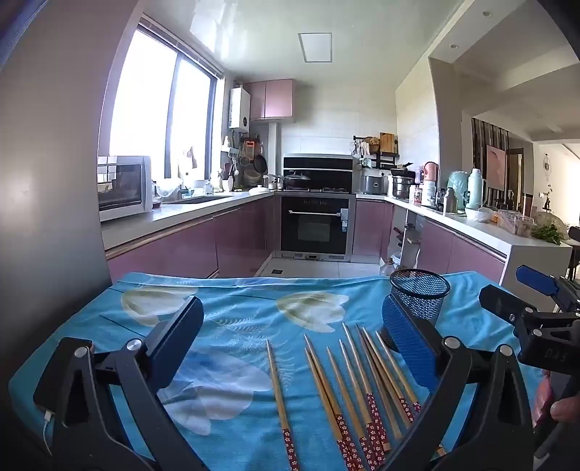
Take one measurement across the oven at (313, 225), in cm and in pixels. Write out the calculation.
Actual size ~ 81.9 cm
Edges: (281, 223), (353, 228)
Apparent size = sqrt((353 - 281)**2 + (228 - 223)**2) = 72 px
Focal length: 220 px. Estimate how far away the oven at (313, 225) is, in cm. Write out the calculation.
Depth = focal length * actual size / apparent size = 220 * 81.9 / 72 = 250.2 cm
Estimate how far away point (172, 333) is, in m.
0.07
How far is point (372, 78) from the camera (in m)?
2.16
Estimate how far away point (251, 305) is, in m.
0.38
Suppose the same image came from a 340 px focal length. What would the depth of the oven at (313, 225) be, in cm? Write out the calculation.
Depth = focal length * actual size / apparent size = 340 * 81.9 / 72 = 386.8 cm
